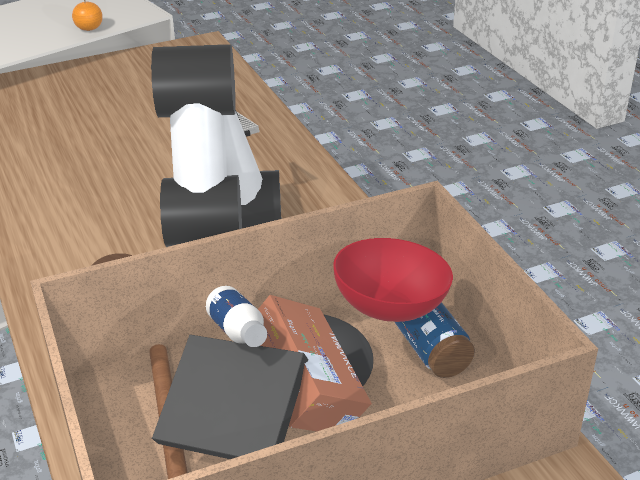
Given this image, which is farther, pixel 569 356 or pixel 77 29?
pixel 77 29

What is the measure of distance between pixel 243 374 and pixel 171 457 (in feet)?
0.46

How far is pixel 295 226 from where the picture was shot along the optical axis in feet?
4.42

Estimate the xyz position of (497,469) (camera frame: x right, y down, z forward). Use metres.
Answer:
(0.220, 0.285, 1.178)

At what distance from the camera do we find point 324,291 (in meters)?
1.44

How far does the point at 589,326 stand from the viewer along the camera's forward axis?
231.6cm

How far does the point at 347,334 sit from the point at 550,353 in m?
0.30

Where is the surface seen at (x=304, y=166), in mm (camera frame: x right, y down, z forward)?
(-29, -138, 1777)

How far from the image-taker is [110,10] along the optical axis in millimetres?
2241

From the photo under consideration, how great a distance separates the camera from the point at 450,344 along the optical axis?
1276mm

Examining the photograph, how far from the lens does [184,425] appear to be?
3.782 feet

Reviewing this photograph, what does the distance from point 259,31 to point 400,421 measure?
114.26 inches

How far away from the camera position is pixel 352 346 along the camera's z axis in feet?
4.44

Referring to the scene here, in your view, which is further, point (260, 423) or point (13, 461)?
point (13, 461)

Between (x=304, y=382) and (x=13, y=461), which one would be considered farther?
(x=13, y=461)

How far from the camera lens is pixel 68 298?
1265 millimetres

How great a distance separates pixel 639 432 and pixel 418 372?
3.043ft

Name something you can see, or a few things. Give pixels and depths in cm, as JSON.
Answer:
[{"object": "bowl", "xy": [392, 278], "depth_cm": 137.3}, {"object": "jar", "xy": [439, 342], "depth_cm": 128.3}]
